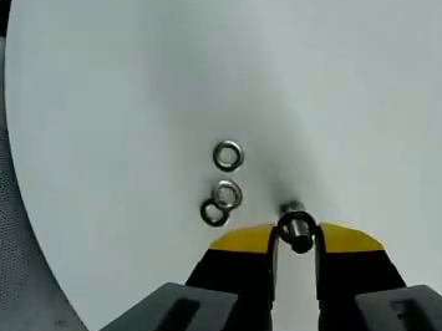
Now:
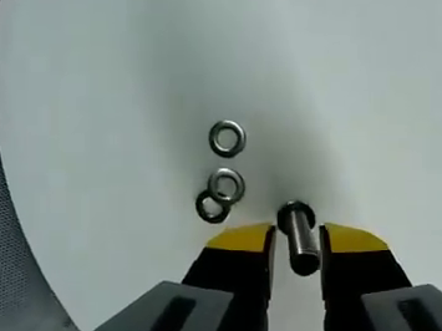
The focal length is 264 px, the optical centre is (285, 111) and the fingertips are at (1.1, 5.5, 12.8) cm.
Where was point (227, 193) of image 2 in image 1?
[228, 201]
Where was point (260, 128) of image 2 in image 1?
[256, 144]
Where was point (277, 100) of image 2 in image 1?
[270, 122]
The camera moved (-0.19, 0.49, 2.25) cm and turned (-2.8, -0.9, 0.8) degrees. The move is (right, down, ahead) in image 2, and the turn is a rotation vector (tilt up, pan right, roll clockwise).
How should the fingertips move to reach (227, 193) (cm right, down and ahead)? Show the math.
Match in image 1: (228, 201)
Lens distortion: small
Corrected for the turn = (228, 201) rotated by (2.8, 0.9, -0.8) degrees = (234, 187)
Parallax in x = 234 - 227 = 7 px, too small to triangulate
Depth ≈ 12.8 cm
Right of the camera ≈ -3.0 cm
Down from the camera ≈ 4.2 cm
Offset = (right, down, depth) - fingertips = (-3.0, 4.2, 12.8) - (1.1, 5.5, 12.8) = (-4.1, -1.3, 0.0) cm
Between the fingers? maybe
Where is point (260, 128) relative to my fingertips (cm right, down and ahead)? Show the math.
Match in image 1: (256, 144)
Lens distortion: small
Corrected for the turn = (256, 144) rotated by (2.8, 0.9, -0.8) degrees = (261, 131)
Parallax in y = 131 - 128 = 3 px, too small to triangulate
Depth ≈ 13.3 cm
Right of the camera = (x - centre x) * depth / focal length = (260 - 285) * 13.3 / 264 = -1.3 cm
Down from the camera = (y - centre y) * depth / focal length = (128 - 111) * 13.3 / 264 = 0.9 cm
Offset = (right, down, depth) - fingertips = (-1.3, 0.9, 13.3) - (1.1, 5.5, 12.8) = (-2.4, -4.6, 0.5) cm
Between the fingers? no
